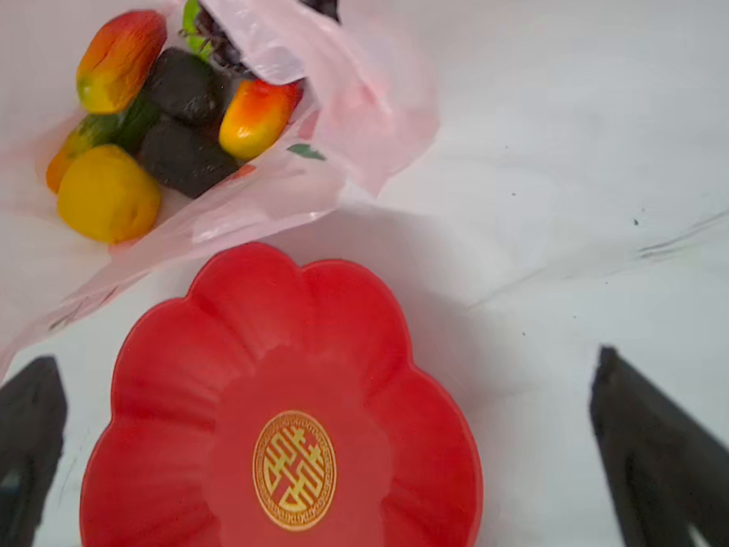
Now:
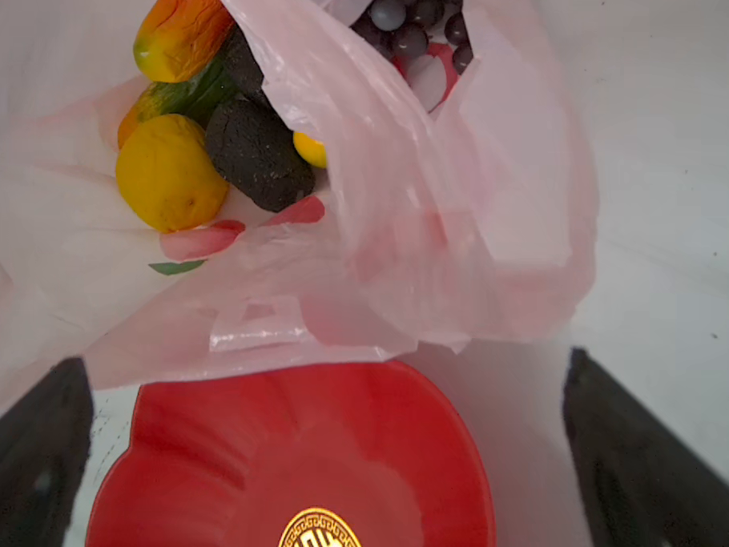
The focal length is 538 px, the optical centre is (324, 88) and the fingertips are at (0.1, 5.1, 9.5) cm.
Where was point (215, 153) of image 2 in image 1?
[155, 163]
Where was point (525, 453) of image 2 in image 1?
[420, 305]
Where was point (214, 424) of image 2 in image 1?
[181, 383]
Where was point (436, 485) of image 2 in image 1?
[368, 343]
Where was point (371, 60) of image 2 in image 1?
[319, 17]
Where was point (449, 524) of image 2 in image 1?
[380, 367]
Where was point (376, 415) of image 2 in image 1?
[315, 315]
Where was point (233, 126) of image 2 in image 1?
[169, 138]
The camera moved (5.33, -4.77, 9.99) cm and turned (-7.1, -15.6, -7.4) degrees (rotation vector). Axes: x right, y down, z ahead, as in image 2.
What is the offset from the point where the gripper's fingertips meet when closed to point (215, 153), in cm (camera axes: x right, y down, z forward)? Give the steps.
Match in image 1: (155, 163)
Lens distortion: small
With the camera's turn undone = (155, 163) rotated by (7.1, 15.6, 7.4) degrees = (304, 82)
Parallax in x = 304 - 215 = 89 px
Pixels from centre = 304 - 324 = -20 px
Depth = (focal length * move right - pixels from centre * move ahead) / parallax = (538 * 5.33 - (-20) * 9.99) / 89 = (2867.54 - (-199.8)) / 89 = 3067.34 / 89 = 34.5 cm
Right of the camera ≈ -7.0 cm
Down from the camera ≈ 3.9 cm
Offset = (right, down, depth) - fingertips = (-7.0, 3.9, 34.5) - (0.1, 5.1, 9.5) = (-7.1, -1.2, 25.0) cm
Between the fingers? no
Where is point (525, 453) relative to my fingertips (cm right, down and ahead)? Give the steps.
Match in image 1: (420, 305)
Lens distortion: small
With the camera's turn undone = (420, 305) rotated by (7.1, 15.6, 7.4) degrees = (548, 265)
Parallax in y = 265 - 453 = -188 px
Pixels from centre = 265 - 88 = 177 px
Depth = (focal length * move down - pixels from centre * move ahead) / parallax = (538 * (-4.77) - 177 * 9.99) / (-188) = (-2566.26 - 1768.23) / (-188) = -4334.49 / (-188) = 23.1 cm
Right of the camera ≈ 8.7 cm
Down from the camera ≈ 14.7 cm
Offset = (right, down, depth) - fingertips = (8.7, 14.7, 23.1) - (0.1, 5.1, 9.5) = (8.6, 9.6, 13.6) cm
Between the fingers? no
